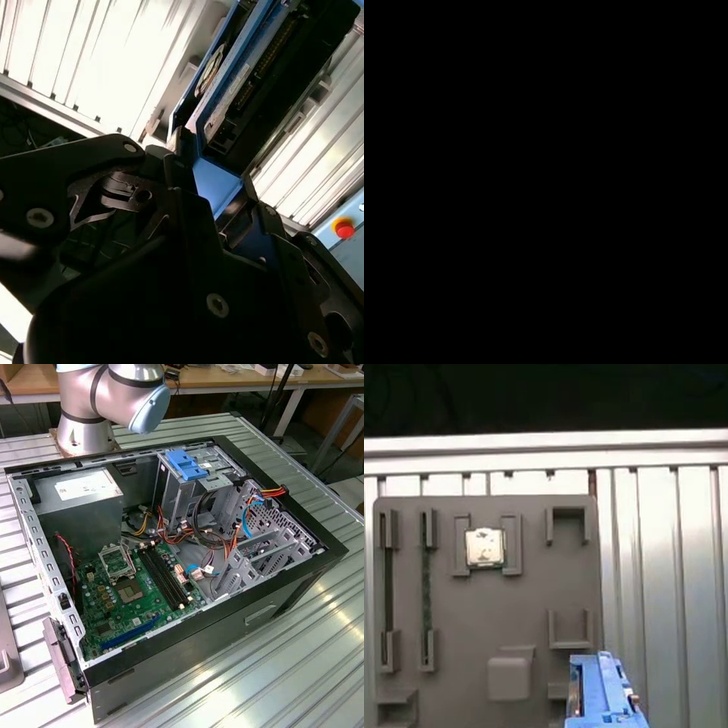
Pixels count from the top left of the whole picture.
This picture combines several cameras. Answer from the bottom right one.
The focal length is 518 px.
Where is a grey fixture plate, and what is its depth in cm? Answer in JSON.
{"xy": [488, 609], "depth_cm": 47.5}
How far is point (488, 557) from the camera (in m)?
0.467
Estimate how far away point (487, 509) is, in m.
0.477
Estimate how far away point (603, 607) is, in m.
0.494
